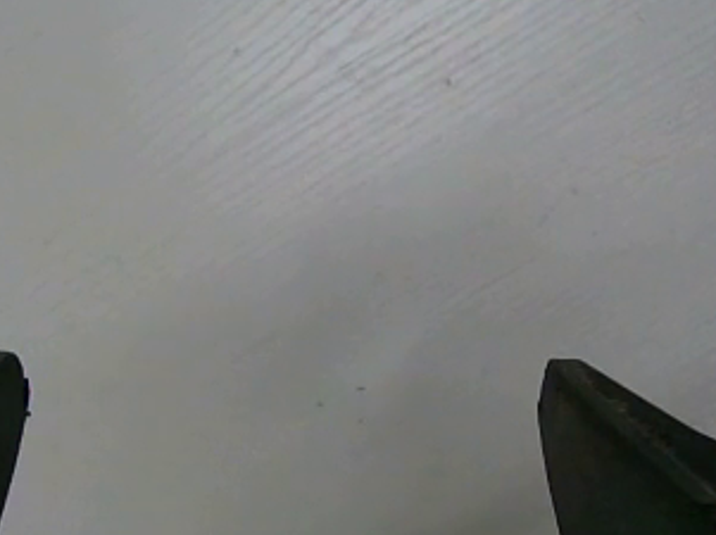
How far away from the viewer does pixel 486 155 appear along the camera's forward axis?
0.310 metres

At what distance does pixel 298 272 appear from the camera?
32.0 cm

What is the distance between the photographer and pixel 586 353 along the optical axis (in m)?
0.310

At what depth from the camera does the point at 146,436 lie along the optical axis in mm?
330

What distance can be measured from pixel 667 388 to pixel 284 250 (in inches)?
5.27

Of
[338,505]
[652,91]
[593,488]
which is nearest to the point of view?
[593,488]

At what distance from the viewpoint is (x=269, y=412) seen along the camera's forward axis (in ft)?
1.062

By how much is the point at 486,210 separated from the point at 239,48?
3.94 inches

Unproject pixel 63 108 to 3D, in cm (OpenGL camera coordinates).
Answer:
(-10.5, 5.7, -32.7)

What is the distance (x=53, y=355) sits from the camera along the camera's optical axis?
0.333m

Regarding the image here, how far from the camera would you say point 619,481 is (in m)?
0.110

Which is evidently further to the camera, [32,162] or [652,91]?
[32,162]

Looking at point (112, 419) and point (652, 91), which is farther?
point (112, 419)

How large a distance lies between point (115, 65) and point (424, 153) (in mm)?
113

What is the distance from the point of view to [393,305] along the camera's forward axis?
316mm

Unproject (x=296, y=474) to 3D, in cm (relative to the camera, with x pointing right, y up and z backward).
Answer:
(-2.2, -7.2, -32.4)

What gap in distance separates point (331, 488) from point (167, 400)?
0.215 feet

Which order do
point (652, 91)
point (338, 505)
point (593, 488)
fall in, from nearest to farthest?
1. point (593, 488)
2. point (652, 91)
3. point (338, 505)

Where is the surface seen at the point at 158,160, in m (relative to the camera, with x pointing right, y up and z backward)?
(-0.070, 0.037, -0.323)

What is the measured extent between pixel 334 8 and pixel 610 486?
0.761 ft

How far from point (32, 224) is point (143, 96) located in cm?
6.2

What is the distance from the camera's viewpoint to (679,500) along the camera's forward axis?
92mm

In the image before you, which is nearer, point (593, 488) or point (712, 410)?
point (593, 488)
